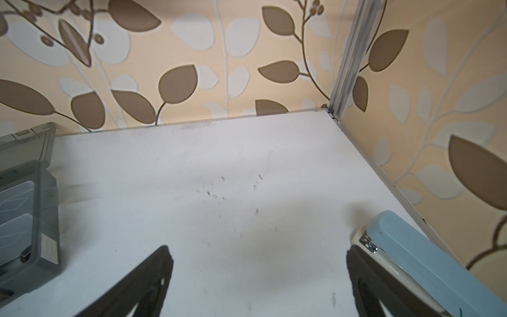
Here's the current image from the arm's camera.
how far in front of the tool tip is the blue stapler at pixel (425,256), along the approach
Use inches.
2.5 inches
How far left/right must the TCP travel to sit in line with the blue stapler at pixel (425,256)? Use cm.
Right 17.9 centimetres
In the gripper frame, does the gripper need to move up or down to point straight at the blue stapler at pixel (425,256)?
Down
